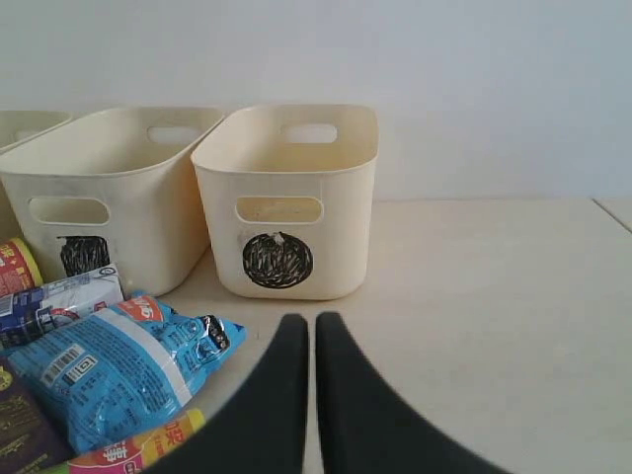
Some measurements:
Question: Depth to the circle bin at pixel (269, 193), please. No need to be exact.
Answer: roughly 42 centimetres

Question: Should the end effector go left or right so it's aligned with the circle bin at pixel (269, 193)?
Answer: left

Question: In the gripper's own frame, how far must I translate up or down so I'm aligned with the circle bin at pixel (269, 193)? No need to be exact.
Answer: 6 centimetres down

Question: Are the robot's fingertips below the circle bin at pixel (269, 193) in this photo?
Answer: yes

